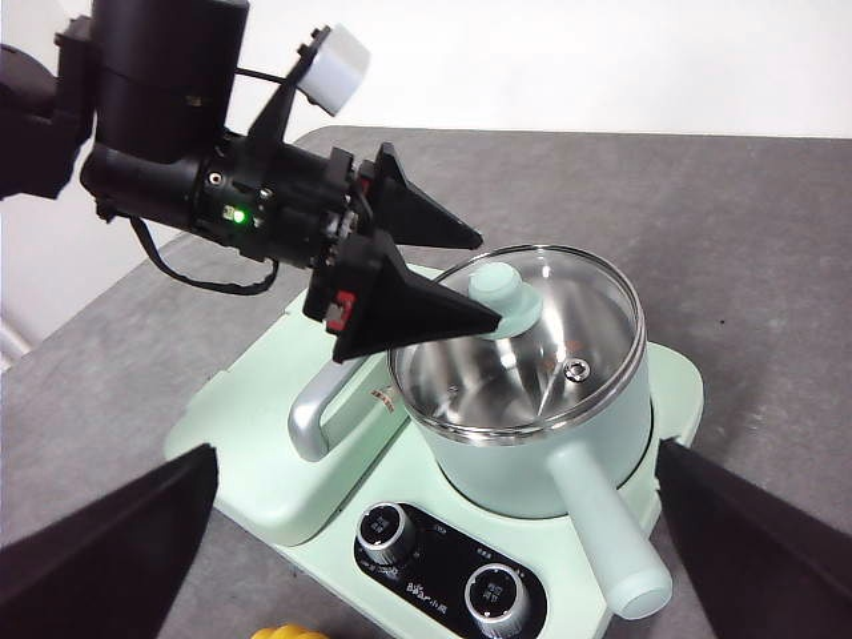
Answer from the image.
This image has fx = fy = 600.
tcp to the lid near (527, 345) along the approach axis, how far
Use cm. No need to be exact. Reply in plain English. -> Moving straight along its axis, the tool tip reaches the level of the lid near (527, 345) after 21 cm.
Left of the end effector or right of it, where's the lid near (527, 345)? Reply in plain English. -> In the photo, the lid near (527, 345) is found to the right of the gripper.
